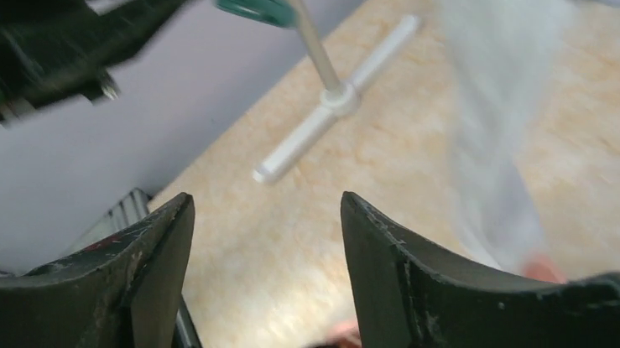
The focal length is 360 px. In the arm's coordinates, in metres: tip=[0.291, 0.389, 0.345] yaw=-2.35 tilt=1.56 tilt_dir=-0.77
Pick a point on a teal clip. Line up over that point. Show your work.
Teal clip: at (249, 0)
Spot straight below the gripper: (414, 345)
Offset right in the picture: about -0.002 m
Offset up in the picture: about 0.123 m
Picture right, in the arm's axes = (cos(yaw), sin(yaw)) = (cos(-2.35), sin(-2.35)) = (-0.703, -0.711)
Picture up, in the arm's axes = (-sin(yaw), cos(yaw)) = (0.711, -0.703)
Move = offset right * picture right + offset up * picture up = -0.002 * (-0.703, -0.711) + 0.123 * (0.711, -0.703) = (0.089, -0.085) m
Target = tip + move = (0.291, 0.389) + (0.089, -0.085) = (0.380, 0.304) m
Length of the move = sqrt(0.089^2 + (-0.085)^2) = 0.123 m
Lined up before moving (within 0.02 m)? 0.123 >= 0.02, so no
